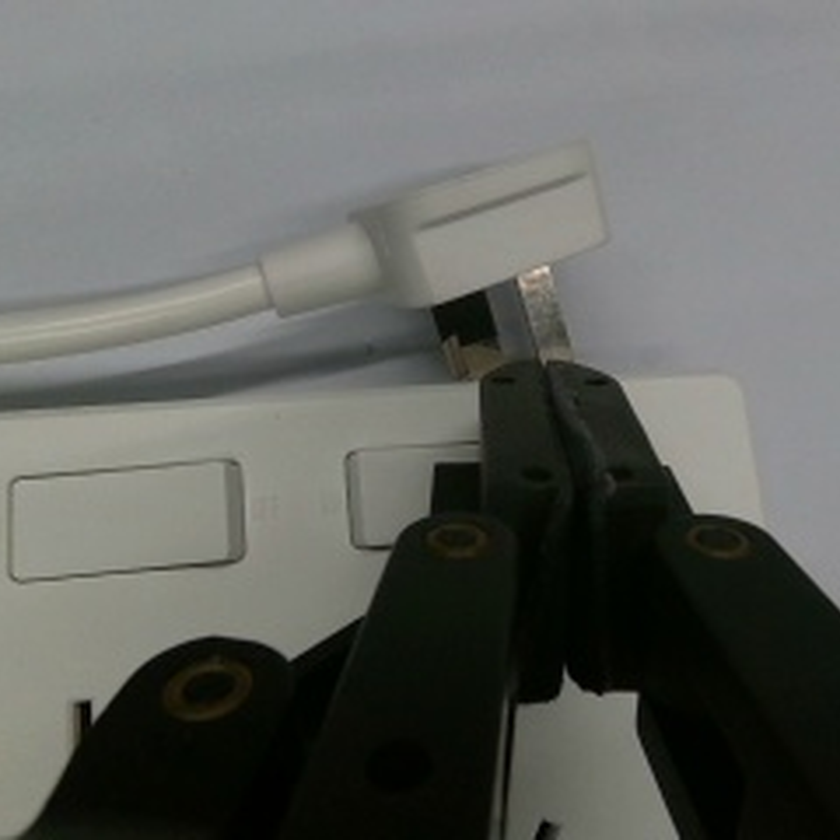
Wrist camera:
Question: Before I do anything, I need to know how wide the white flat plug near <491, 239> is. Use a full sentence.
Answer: The width across the white flat plug near <491, 239> works out to 0.016 m.

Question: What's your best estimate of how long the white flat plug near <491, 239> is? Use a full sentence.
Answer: The physical length of the white flat plug near <491, 239> comes to roughly 0.052 m.

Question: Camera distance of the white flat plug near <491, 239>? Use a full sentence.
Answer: The white flat plug near <491, 239> is at a depth of 0.110 m.

